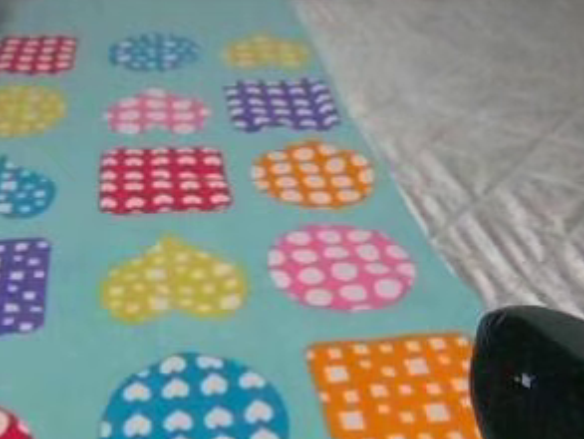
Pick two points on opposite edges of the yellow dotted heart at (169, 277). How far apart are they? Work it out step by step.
True span ≈ 12.2 cm
Endpoints: (105, 283), (242, 272)
Span in the image = √((242 − 105)² + (283 − 272)²) = 137 px
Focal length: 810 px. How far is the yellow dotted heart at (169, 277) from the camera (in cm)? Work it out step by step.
Distance = focal length × true span ÷ span in the image = 810 × 12.2 ÷ 137 = 72.1 cm
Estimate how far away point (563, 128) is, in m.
0.955
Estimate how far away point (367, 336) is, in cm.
65.4
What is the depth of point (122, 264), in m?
0.734
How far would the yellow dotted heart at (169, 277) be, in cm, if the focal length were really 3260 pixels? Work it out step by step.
Distance = focal length × true span ÷ span in the image = 3260 × 12.2 ÷ 137 = 290.3 cm
